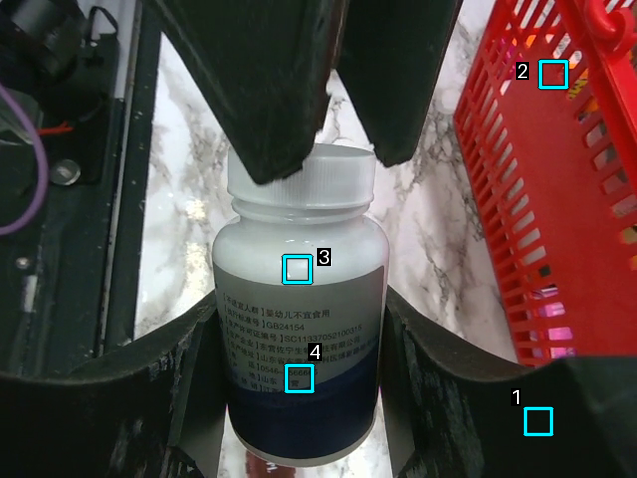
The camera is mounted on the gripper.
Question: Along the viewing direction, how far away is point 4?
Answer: 0.100m.

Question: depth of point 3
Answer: 0.091m.

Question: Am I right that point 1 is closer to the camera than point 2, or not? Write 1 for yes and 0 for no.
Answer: 1

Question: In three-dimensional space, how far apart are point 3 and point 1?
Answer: 0.058m.

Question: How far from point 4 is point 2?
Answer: 0.269m.

